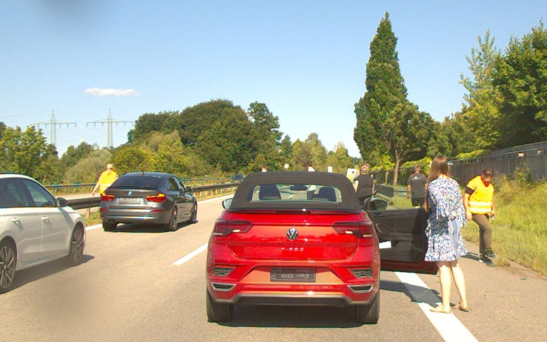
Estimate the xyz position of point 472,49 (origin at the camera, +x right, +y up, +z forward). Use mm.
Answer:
(12083, 7017, 42892)

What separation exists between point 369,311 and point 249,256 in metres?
1.35

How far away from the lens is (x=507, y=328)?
7.08 meters

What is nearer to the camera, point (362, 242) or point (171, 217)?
point (362, 242)

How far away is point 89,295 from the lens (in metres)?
9.16

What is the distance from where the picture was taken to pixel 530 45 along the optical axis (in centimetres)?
2913

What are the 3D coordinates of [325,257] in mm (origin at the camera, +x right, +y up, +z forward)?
(497, -782, 6794)

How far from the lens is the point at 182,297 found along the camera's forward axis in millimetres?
8892

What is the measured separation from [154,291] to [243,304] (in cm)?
263

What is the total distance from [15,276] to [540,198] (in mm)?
18124

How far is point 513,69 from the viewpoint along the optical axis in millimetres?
29864

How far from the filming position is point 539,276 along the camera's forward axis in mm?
10857

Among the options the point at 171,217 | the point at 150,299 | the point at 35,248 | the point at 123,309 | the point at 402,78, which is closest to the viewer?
the point at 123,309

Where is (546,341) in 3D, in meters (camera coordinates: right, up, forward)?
(2.54, -1.52, 6.52)

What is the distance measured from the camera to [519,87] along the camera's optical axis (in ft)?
101

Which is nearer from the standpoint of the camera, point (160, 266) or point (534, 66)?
point (160, 266)

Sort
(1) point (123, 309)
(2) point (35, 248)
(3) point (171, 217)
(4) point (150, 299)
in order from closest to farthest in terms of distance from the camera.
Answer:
1. (1) point (123, 309)
2. (4) point (150, 299)
3. (2) point (35, 248)
4. (3) point (171, 217)

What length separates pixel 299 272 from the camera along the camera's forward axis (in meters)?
6.92

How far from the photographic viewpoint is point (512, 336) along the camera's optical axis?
6807 millimetres

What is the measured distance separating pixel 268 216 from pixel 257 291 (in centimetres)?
69

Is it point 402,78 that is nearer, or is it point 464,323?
point 464,323

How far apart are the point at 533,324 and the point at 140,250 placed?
8.79m

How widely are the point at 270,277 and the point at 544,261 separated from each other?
6.92 m
